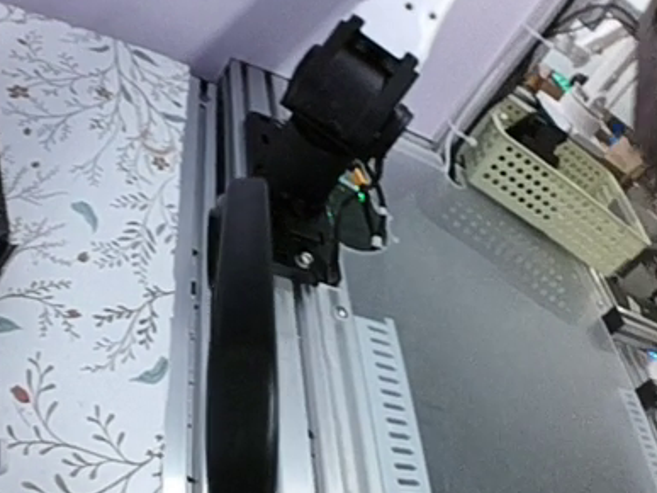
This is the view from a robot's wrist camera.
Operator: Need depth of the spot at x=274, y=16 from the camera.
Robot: Roughly 58.7 cm from the viewpoint.
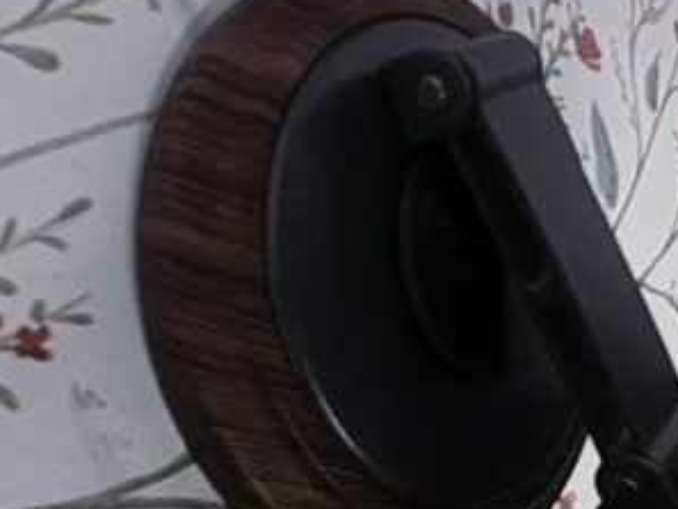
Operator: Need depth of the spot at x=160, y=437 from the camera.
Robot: Roughly 8.4 cm from the viewpoint.
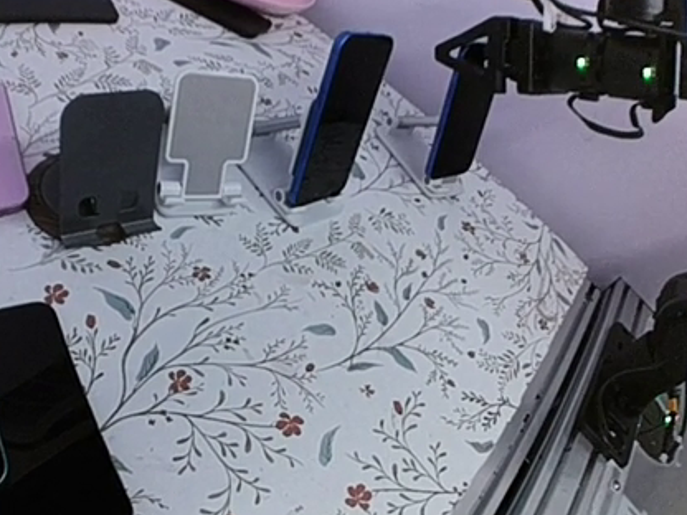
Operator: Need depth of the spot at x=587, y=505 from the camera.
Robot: Roughly 40.7 cm from the viewpoint.
